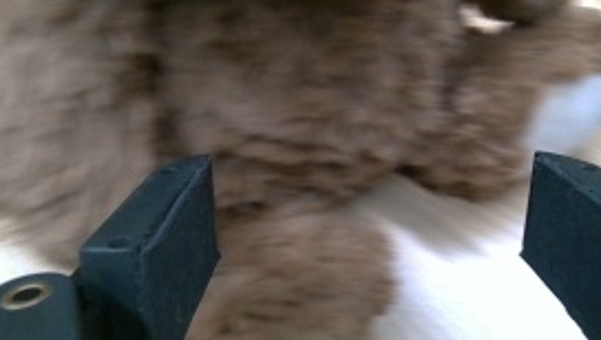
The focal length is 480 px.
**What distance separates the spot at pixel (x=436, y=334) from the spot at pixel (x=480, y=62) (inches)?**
Roughly 4 in in a straight line.

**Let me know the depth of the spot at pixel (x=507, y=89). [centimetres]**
Estimated at 17 cm.

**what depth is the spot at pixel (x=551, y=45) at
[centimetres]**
Its depth is about 17 cm.

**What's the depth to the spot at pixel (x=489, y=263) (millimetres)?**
Close to 182 mm.

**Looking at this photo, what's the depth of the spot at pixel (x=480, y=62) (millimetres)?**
Somewhere near 173 mm.

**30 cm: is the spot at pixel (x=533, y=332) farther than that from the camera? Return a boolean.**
false

